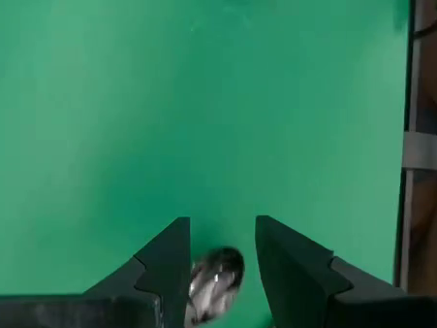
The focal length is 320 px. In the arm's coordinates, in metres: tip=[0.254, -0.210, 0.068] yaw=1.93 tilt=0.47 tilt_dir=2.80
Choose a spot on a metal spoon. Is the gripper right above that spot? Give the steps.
Metal spoon: pixel (212, 282)
Going straight down, the gripper lands at: (175, 212)
Gap right in the image ≈ 0.017 m
Gap up in the image ≈ -0.035 m
Image right, in the arm's axes = (cos(yaw), sin(yaw)) = (cos(1.93), sin(1.93)) = (-0.352, 0.936)
Image up, in the arm's axes = (-sin(yaw), cos(yaw)) = (-0.936, -0.352)
Move = gap right · image right + gap up · image up = 0.017 · (-0.352, 0.936) + (-0.035) · (-0.936, -0.352) = (0.027, 0.028) m
Goal = tip + move = (0.254, -0.210) + (0.027, 0.028) = (0.281, -0.182) m
Length of the move = √(0.027² + 0.028²) = 0.039 m
Lined up (within 0.02 m)? 0.039 ≥ 0.02, so no
